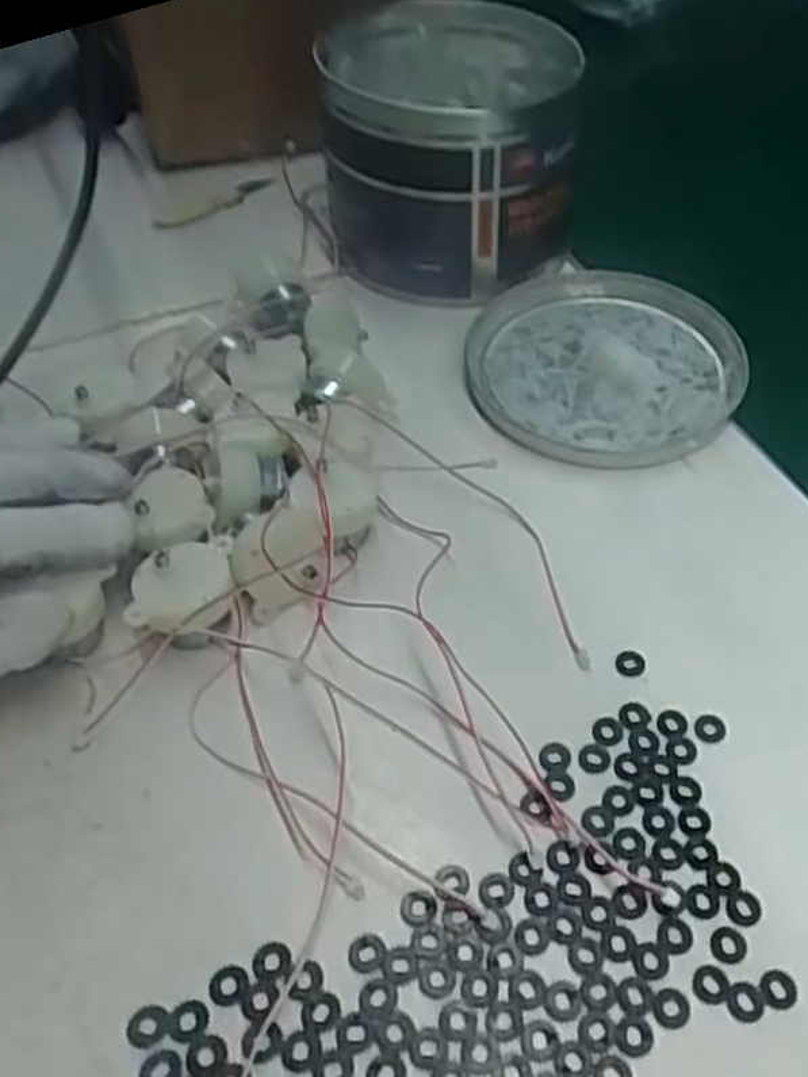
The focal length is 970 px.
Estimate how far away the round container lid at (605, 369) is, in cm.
45.9
